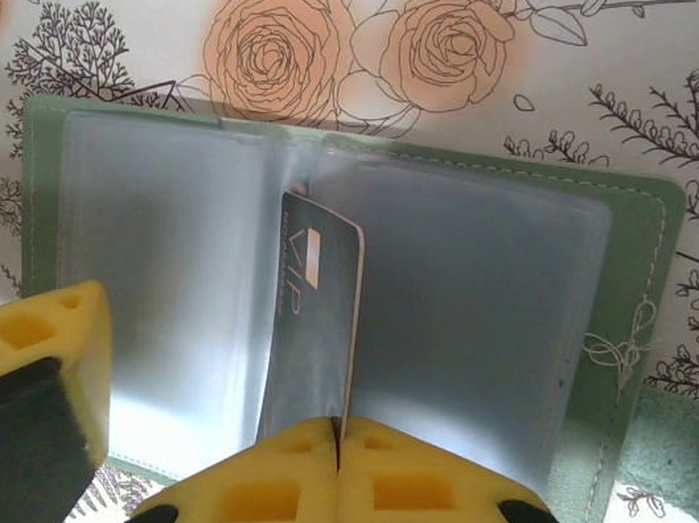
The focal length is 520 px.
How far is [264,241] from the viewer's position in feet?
0.429

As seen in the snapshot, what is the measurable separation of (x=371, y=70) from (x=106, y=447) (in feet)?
0.335

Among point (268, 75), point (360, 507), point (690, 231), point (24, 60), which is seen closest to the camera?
point (360, 507)

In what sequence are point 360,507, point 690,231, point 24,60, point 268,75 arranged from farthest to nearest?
point 24,60, point 268,75, point 690,231, point 360,507

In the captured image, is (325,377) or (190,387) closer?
(325,377)

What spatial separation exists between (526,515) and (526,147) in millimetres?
73

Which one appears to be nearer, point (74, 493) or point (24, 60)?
point (74, 493)

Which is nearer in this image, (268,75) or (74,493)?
(74,493)

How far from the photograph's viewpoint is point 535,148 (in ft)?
0.354

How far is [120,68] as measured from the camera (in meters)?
0.137

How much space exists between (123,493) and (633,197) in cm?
16.1

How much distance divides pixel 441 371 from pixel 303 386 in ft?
0.105

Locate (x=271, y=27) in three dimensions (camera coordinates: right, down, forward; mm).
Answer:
(-19, -57, 122)

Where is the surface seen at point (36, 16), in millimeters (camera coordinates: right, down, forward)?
(-92, -72, 144)

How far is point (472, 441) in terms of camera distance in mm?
121

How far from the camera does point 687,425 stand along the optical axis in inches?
4.19

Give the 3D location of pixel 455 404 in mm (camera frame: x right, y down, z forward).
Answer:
(24, 33, 120)

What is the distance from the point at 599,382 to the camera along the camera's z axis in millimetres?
110

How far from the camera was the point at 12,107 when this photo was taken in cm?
15.2

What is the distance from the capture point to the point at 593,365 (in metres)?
0.110

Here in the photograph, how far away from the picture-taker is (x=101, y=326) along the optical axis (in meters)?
0.113

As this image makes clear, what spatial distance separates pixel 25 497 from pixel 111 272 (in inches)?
2.74

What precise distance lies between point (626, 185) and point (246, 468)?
0.288 feet
